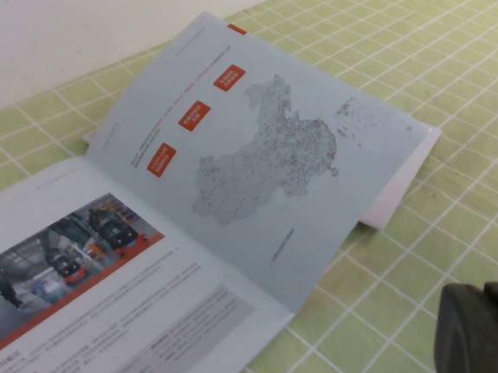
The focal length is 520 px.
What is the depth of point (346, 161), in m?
0.46
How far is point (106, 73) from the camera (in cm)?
68.4
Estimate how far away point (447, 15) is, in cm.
91.1
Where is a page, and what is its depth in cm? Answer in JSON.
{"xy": [116, 302], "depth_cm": 42.4}
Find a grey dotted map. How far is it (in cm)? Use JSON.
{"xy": [291, 151], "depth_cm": 48.2}
